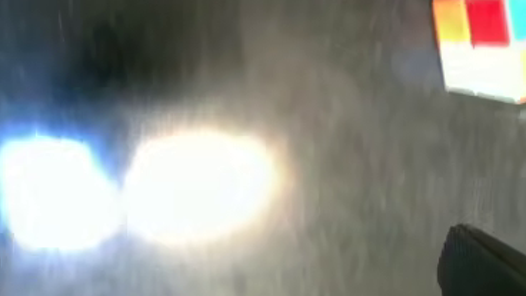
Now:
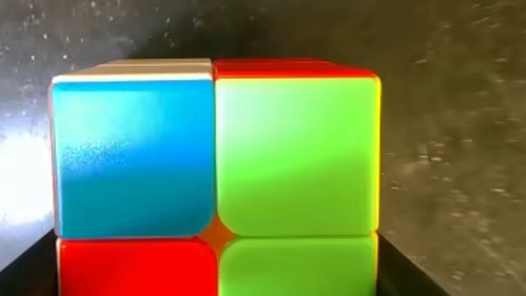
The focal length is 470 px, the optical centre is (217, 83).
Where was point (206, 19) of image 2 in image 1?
out of view
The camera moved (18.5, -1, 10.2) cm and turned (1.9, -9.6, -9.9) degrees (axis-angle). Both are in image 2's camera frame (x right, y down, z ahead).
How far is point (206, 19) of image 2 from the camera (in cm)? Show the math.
Same point in image 1: out of view, so can't triangulate
Estimated depth ≈ 12.0 cm
